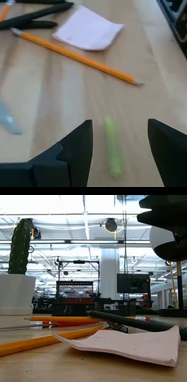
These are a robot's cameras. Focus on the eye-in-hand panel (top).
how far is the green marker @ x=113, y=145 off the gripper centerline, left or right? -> left 0.2 cm
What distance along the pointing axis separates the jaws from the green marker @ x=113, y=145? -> around 2.7 cm
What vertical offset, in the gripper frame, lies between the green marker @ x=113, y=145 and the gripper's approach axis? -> down 3.7 cm
